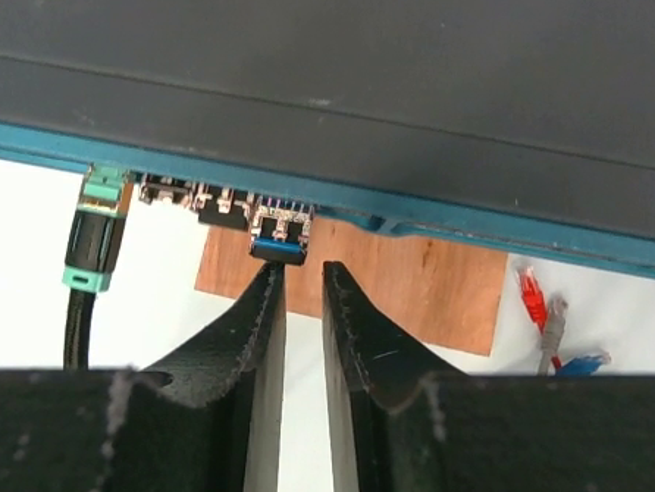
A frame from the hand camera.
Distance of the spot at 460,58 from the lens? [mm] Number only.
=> 132
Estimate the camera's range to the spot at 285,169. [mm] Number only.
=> 129
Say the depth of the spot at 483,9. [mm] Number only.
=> 133
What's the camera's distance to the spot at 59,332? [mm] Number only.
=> 427
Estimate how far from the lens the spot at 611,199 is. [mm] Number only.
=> 129
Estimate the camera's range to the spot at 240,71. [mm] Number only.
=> 131
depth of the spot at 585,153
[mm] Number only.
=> 130
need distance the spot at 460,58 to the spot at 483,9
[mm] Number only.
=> 13
